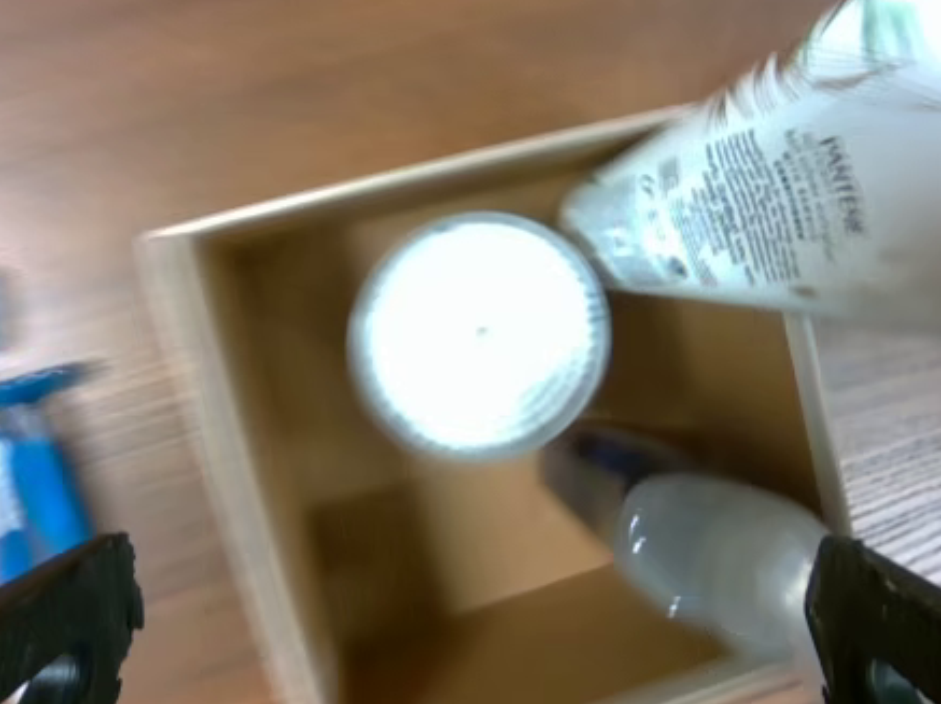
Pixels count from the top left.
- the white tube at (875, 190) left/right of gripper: right
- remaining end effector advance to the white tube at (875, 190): 2.1 in
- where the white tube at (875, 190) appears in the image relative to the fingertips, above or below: above
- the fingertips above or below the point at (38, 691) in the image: above
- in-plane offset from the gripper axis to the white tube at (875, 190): 2.9 in to the right, then 1.5 in up
